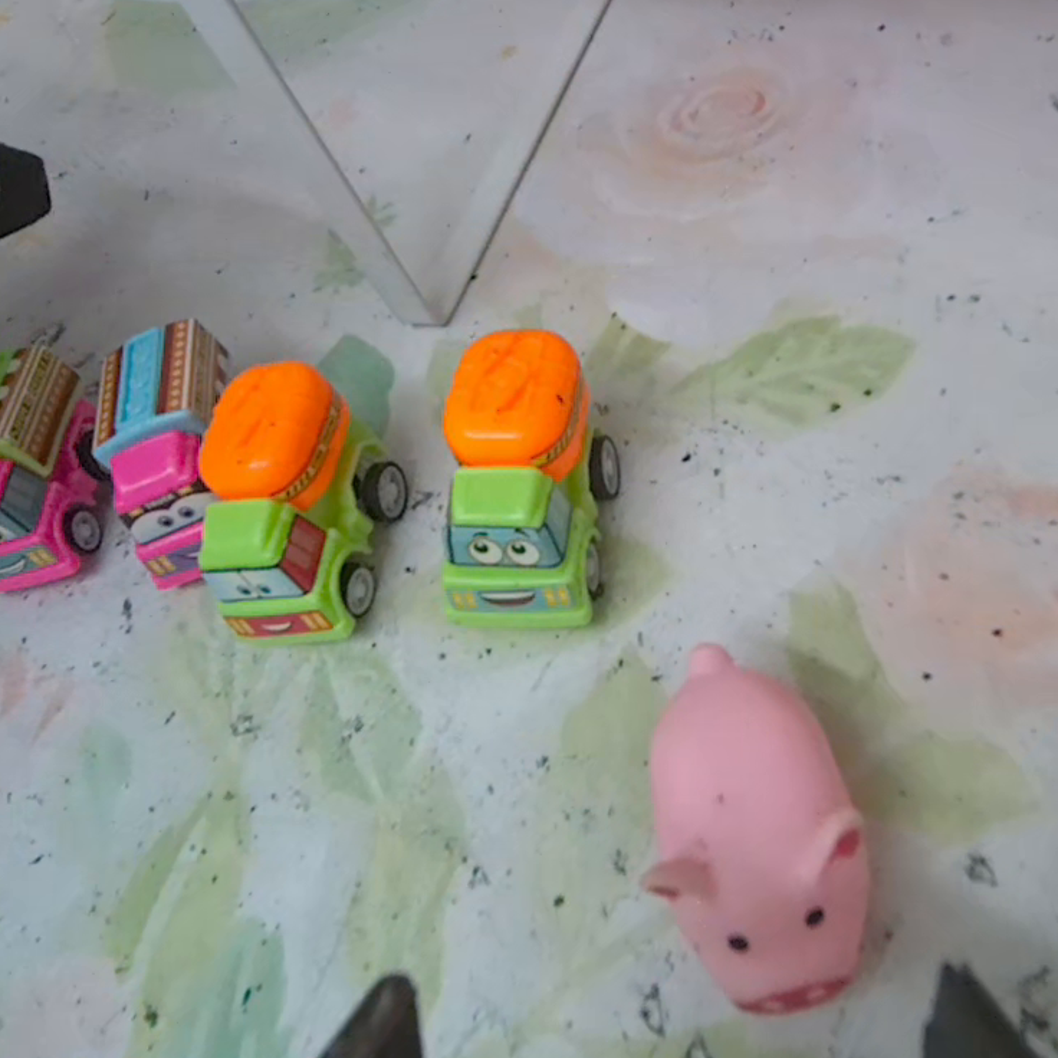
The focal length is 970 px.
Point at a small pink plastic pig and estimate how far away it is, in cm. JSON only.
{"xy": [759, 876], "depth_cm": 13.8}
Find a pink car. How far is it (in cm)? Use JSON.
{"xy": [12, 475], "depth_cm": 22.5}
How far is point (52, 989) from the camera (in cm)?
18.4
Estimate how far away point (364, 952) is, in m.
0.172
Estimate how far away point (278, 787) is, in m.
0.194
